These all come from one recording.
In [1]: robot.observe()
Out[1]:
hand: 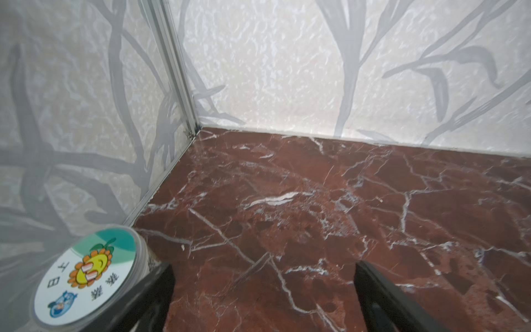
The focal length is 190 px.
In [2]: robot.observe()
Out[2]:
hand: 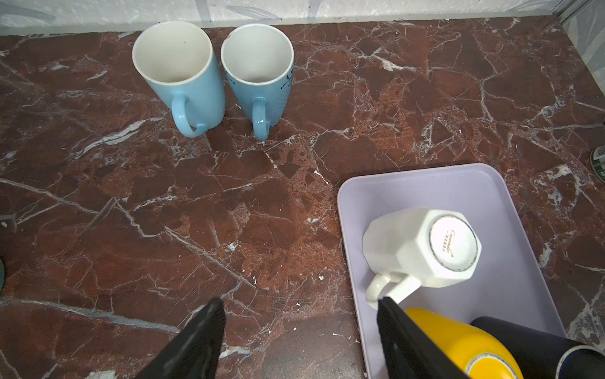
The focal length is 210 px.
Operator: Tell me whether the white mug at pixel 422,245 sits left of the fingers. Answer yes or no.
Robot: no
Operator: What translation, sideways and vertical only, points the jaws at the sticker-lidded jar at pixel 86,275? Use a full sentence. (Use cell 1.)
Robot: The lateral and vertical move bringing the gripper in line with the sticker-lidded jar at pixel 86,275 is 15.6cm left and 6.8cm down.
